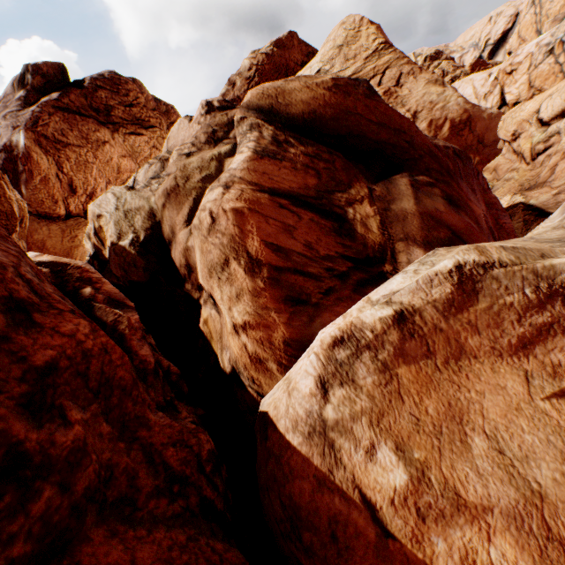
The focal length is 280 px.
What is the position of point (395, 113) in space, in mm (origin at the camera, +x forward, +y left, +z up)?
(8727, -3477, 5222)

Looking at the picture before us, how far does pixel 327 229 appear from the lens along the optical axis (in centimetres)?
721

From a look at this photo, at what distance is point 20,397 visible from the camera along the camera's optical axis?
2.56 metres

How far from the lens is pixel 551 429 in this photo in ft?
9.74

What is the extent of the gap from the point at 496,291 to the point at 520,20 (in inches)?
4711

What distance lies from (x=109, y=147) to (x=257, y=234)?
2794cm

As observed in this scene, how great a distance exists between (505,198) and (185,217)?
65.9ft

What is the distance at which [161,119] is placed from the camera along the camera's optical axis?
32.6 meters

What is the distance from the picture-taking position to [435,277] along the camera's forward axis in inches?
135

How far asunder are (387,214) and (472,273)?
4.57 m

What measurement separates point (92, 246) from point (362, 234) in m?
12.3

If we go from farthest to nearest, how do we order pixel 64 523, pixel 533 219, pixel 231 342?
pixel 533 219 → pixel 231 342 → pixel 64 523

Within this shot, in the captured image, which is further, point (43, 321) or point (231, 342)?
point (231, 342)

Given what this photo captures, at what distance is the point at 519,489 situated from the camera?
2832 millimetres

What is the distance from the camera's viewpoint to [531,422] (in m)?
3.03

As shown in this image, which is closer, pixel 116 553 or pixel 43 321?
pixel 116 553

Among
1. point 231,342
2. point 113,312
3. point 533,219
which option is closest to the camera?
point 113,312

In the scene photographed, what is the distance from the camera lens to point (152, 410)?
15.3 ft

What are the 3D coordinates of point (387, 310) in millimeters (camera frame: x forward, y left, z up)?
(3580, -1337, -352)

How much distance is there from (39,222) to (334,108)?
2614 cm

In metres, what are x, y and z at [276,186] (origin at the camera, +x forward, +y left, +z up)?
(7.27, 0.15, 2.47)

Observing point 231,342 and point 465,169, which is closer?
point 231,342

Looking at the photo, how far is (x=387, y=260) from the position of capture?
22.9 ft
